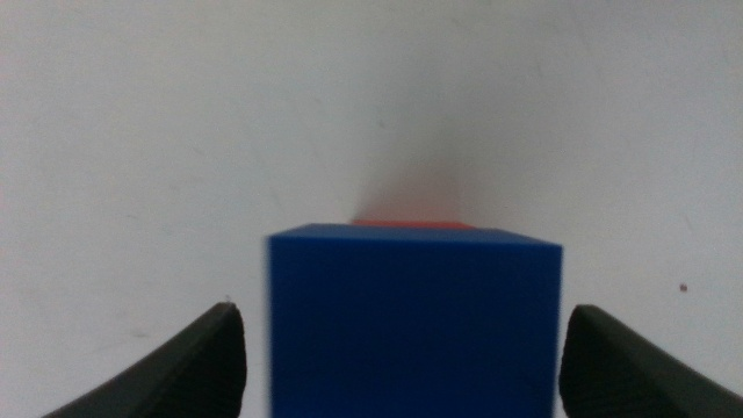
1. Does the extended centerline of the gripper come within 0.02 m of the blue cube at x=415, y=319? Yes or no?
Yes.
